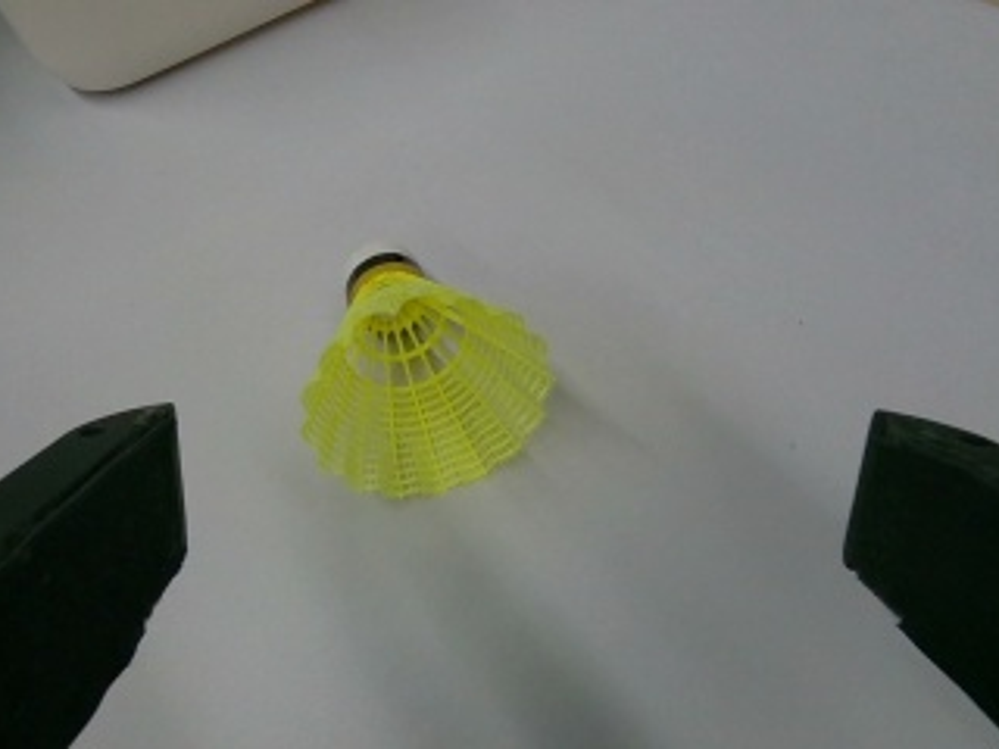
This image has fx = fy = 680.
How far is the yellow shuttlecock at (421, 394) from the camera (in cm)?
19.2
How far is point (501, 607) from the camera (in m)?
0.171
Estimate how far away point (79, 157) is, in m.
0.302
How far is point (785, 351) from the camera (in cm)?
20.3
